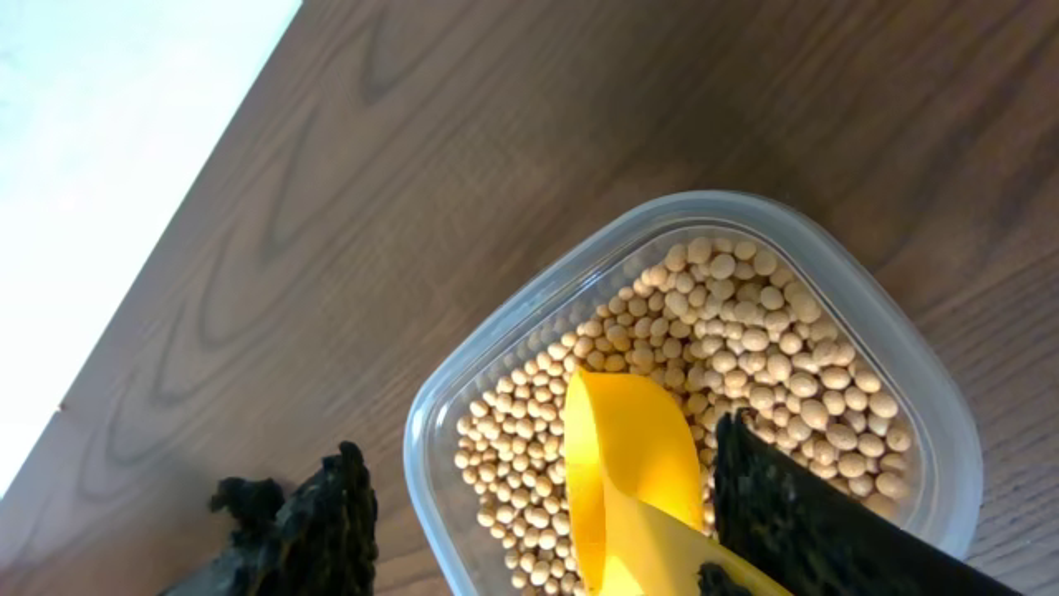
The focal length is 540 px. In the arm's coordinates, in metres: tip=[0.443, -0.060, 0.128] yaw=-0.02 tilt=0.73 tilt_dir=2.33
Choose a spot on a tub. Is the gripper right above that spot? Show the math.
Tub: at (495, 346)
Where the gripper would land: (623, 445)
Offset right in the picture ≈ -0.052 m
Offset up in the picture ≈ 0.023 m
Picture right, in the arm's axes = (cos(yaw), sin(yaw)) = (cos(-0.02), sin(-0.02)) = (1.000, -0.020)
Picture up, in the arm's axes = (-sin(yaw), cos(yaw)) = (0.020, 1.000)
Move = offset right * picture right + offset up * picture up = -0.052 * (1.000, -0.020) + 0.023 * (0.020, 1.000) = (-0.052, 0.024) m
New position = tip + move = (0.443, -0.060) + (-0.052, 0.024) = (0.391, -0.036) m
Distance to move = sqrt((-0.052)^2 + 0.024^2) = 0.057 m
Lined up (within 0.02 m)? 0.057 >= 0.02, so no
